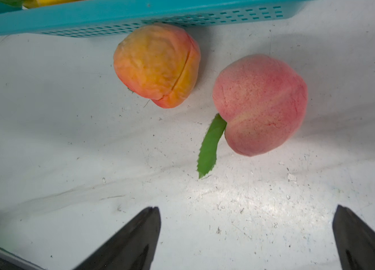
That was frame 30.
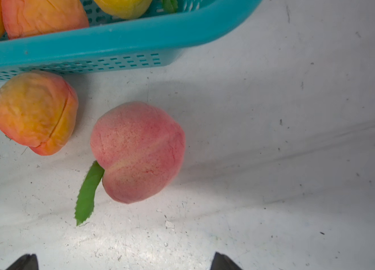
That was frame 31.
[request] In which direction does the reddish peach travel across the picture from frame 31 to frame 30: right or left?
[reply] right
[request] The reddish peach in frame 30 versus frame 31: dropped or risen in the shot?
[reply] risen
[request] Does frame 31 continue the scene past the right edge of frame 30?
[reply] yes
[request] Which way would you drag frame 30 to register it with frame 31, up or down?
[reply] down
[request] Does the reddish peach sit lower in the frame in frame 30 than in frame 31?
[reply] no
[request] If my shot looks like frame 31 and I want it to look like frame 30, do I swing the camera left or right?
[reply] left
